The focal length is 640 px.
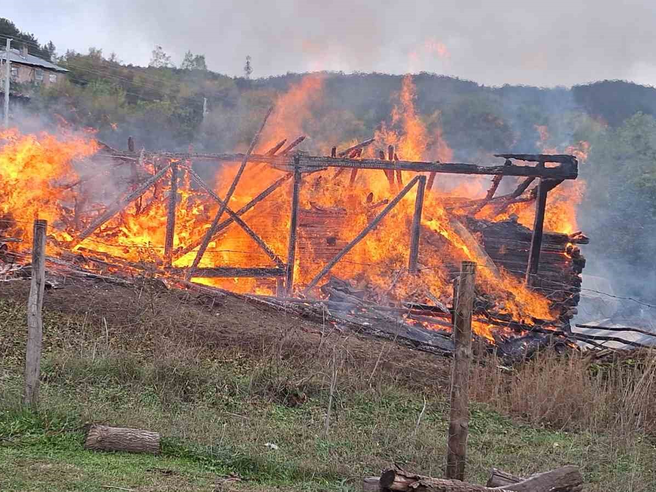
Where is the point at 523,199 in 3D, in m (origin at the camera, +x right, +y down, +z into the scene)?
(4.90, -1.17, 16.33)

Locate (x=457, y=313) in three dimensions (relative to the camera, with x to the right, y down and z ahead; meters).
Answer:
(1.13, 0.59, 5.67)

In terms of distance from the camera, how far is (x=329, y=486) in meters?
5.62

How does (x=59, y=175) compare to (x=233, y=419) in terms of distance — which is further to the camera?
(x=59, y=175)

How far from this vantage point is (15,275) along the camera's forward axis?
12.2m

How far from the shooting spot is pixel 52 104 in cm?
3371

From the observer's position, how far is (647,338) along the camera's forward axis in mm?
18028

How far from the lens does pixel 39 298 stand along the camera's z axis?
6.14 meters

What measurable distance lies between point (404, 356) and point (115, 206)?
835 centimetres

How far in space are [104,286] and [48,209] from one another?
4846 millimetres

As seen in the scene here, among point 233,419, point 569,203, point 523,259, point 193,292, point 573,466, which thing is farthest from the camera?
point 569,203

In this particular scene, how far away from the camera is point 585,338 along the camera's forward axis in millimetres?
11531

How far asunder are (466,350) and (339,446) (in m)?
1.82

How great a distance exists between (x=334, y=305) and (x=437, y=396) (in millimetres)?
4827

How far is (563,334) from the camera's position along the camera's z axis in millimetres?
11649

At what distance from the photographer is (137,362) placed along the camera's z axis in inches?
308

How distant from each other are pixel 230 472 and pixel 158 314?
15.1 ft

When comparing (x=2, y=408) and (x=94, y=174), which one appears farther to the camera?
(x=94, y=174)

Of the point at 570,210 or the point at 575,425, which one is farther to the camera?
the point at 570,210

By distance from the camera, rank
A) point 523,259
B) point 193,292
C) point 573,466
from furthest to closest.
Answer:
point 523,259 → point 193,292 → point 573,466

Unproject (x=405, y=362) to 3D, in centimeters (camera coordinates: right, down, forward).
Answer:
(122, 185, 1017)

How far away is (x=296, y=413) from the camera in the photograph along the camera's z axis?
752 centimetres

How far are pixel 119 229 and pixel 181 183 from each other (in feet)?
6.82
